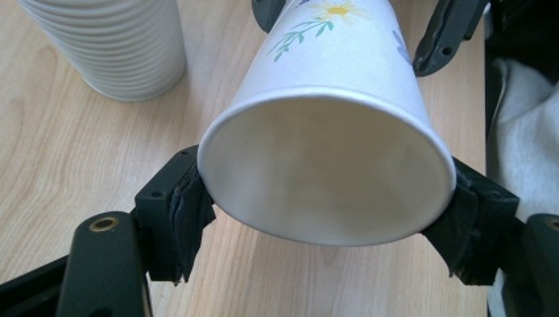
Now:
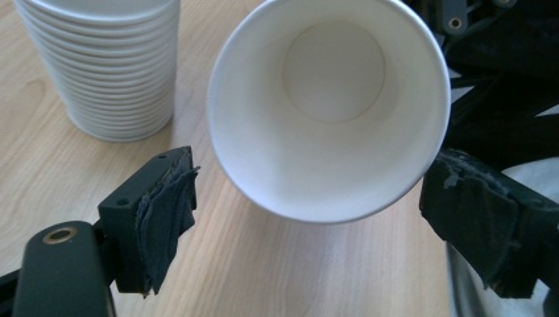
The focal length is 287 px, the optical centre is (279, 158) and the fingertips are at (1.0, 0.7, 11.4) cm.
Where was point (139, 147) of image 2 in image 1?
[158, 103]
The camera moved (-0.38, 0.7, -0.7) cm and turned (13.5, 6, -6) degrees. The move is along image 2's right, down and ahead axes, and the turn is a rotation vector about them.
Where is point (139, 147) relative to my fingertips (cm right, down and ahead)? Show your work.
In image 1: (158, 103)
Lens distortion: small, but the shift is too small to rely on once the turn is undone
Depth ≈ 20.3 cm
Right of the camera = (x - centre x) · depth / focal length = (139 - 279) · 20.3 / 287 = -9.9 cm
Down from the camera = (y - centre y) · depth / focal length = (147 - 158) · 20.3 / 287 = -0.8 cm
Offset = (right, down, depth) - fingertips = (-9.9, -0.8, 20.3) - (1.0, 0.7, 11.4) = (-10.9, -1.5, 8.9) cm
Between the fingers? no
